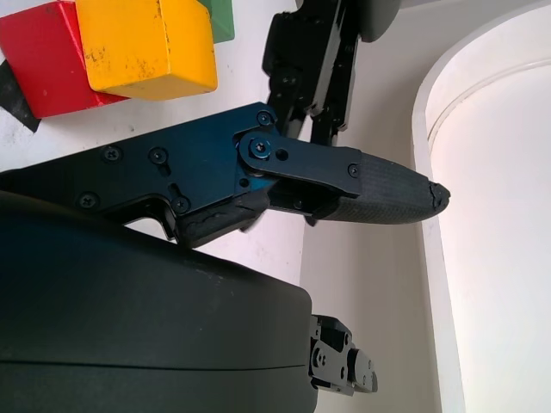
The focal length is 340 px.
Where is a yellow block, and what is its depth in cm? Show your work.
Position in the image: (148, 47)
Edges: (83, 49), (213, 49)
Apparent size = 213 - 83 = 130 px
True size: about 6.5 cm
Depth = focal length * true size / apparent size = 340 * 6.5 / 130 = 17.0 cm
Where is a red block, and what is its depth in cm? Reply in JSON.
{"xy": [40, 45], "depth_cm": 17.0}
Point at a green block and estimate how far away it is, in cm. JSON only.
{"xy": [226, 29], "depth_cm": 33.1}
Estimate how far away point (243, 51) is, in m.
0.493
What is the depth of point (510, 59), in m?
0.983
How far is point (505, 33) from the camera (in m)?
0.956
